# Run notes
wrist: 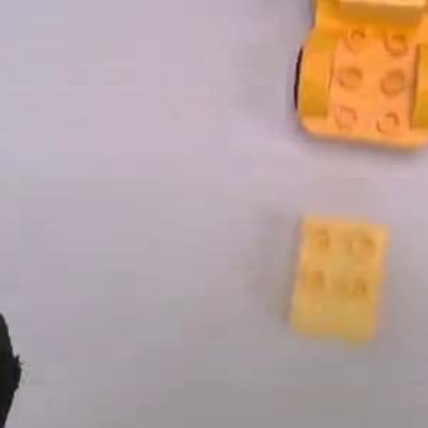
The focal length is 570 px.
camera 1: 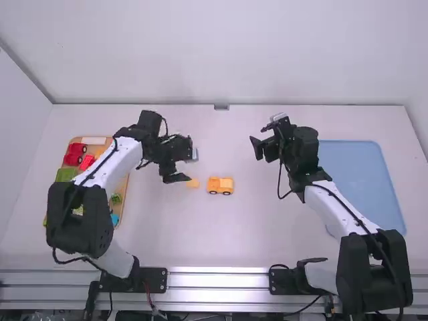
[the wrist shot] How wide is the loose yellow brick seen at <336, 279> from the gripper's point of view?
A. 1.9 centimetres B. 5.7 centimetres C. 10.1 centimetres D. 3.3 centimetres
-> D. 3.3 centimetres
